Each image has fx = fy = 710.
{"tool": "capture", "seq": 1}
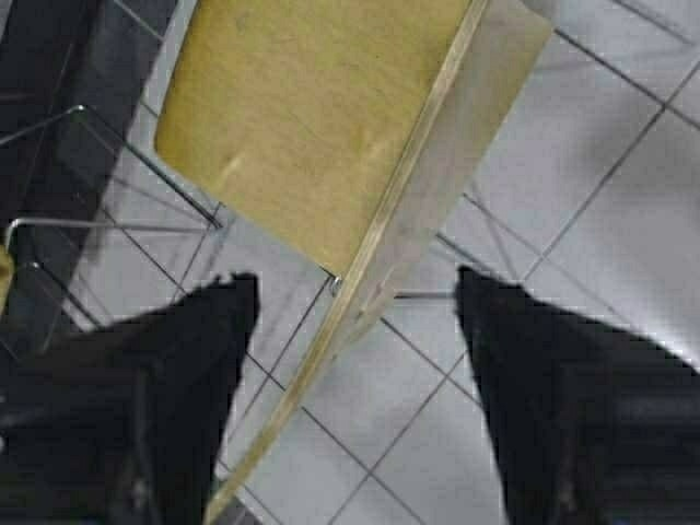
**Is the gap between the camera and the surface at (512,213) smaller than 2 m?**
yes

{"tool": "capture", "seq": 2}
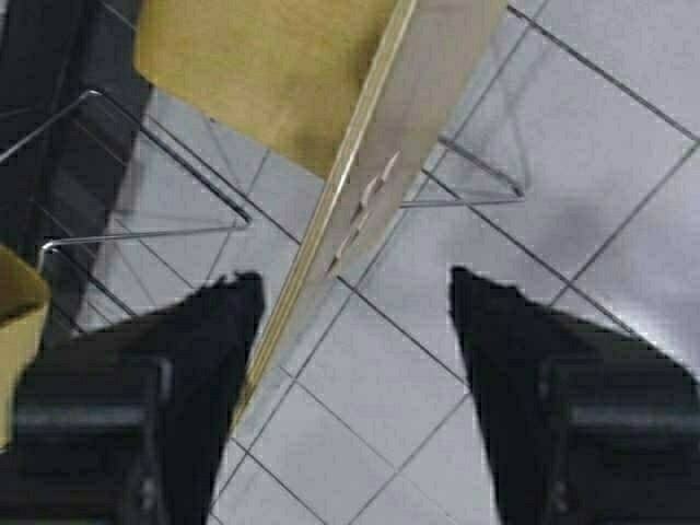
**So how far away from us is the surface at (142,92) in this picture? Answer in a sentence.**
The camera is separated from the surface at (142,92) by 1.311 m.

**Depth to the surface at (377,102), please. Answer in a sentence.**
The camera sees the surface at (377,102) at a depth of 0.271 m.

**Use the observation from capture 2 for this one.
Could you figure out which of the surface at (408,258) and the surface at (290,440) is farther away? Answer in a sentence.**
Looking at the surface at (408,258) and the surface at (290,440), the one further back is the surface at (290,440).

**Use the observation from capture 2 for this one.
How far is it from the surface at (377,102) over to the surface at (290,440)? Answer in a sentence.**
In the real scene, the surface at (377,102) and the surface at (290,440) are separated by 1.307 m, point to point.

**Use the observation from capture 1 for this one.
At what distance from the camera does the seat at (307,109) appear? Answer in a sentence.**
The camera sees the seat at (307,109) at a depth of 0.796 m.

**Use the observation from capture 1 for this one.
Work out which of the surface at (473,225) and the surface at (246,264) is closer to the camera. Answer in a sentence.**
The surface at (473,225) and the surface at (246,264) differ in depth, and the closer of them is the surface at (473,225).

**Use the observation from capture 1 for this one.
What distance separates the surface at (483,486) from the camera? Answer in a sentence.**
The camera's distance to the surface at (483,486) comes out to 1.250 m.

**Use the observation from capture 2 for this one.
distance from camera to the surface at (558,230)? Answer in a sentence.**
The camera sees the surface at (558,230) at a depth of 1.052 m.

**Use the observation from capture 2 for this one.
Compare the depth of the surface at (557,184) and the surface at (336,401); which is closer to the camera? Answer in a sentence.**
Comparing the surface at (557,184) with the surface at (336,401), the nearer to the camera is the surface at (557,184).

